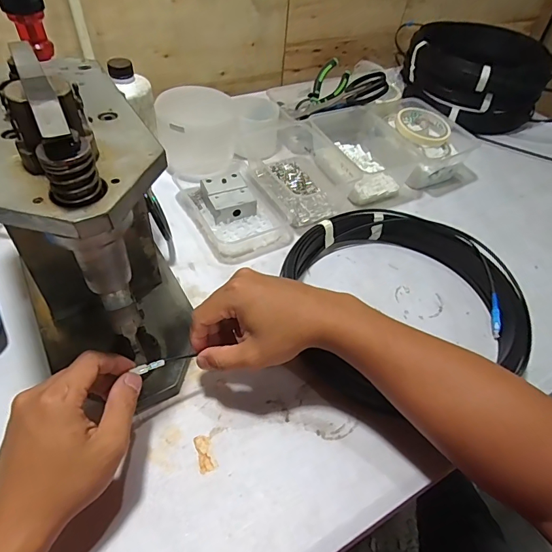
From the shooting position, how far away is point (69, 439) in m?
0.274

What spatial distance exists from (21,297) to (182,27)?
63.8 cm

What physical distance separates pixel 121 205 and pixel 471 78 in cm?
72.7

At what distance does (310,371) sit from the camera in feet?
1.413

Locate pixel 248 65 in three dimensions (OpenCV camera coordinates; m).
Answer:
(-0.063, -0.490, 0.938)

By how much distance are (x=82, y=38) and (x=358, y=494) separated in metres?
0.759

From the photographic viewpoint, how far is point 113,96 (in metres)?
0.349

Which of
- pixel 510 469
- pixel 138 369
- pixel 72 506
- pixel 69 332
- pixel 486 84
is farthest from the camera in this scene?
pixel 486 84

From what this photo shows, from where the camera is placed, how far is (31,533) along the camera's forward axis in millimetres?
252

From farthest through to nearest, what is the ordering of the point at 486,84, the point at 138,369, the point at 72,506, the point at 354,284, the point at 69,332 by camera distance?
the point at 486,84, the point at 354,284, the point at 69,332, the point at 138,369, the point at 72,506

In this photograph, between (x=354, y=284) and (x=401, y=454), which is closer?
(x=401, y=454)

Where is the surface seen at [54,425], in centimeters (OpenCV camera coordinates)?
(-14.9, 10.1, 27.2)

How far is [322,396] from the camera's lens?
414 millimetres

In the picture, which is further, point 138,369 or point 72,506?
point 138,369

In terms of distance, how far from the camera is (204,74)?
899mm

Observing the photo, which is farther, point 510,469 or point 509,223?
point 509,223

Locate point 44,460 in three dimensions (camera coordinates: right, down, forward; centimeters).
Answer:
(-15.2, 12.1, 26.6)

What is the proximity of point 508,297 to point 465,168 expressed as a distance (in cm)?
33.0

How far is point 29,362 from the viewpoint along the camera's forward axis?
41.4 cm

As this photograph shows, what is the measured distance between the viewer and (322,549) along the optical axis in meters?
0.323

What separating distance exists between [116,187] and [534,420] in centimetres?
33.8

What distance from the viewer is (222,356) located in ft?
1.169

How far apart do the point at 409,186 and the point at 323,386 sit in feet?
1.302
